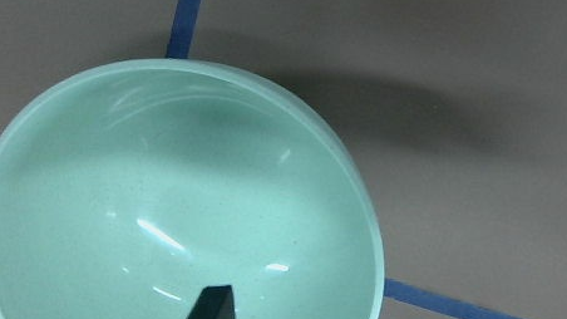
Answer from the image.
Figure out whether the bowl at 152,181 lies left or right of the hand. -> left
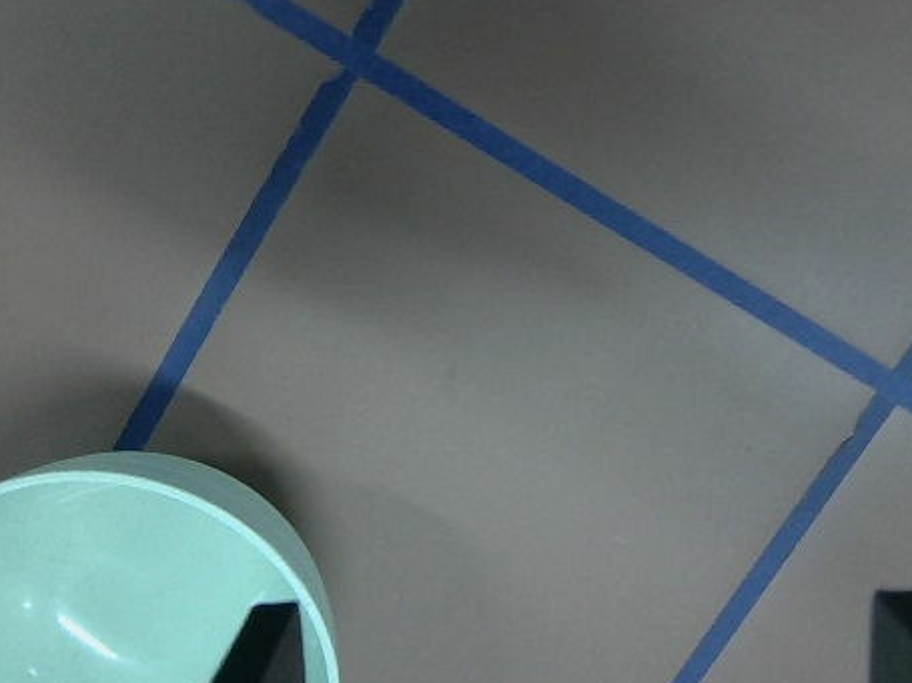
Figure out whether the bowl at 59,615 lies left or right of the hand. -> left
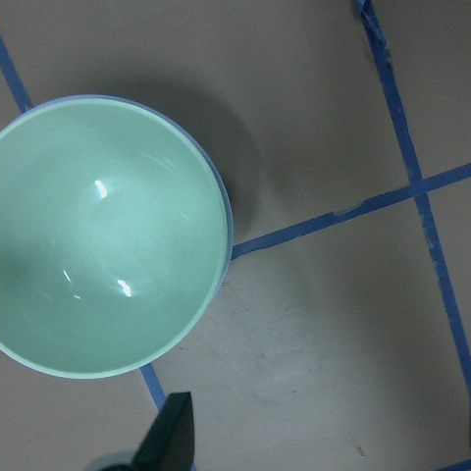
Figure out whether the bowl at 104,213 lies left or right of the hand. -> left
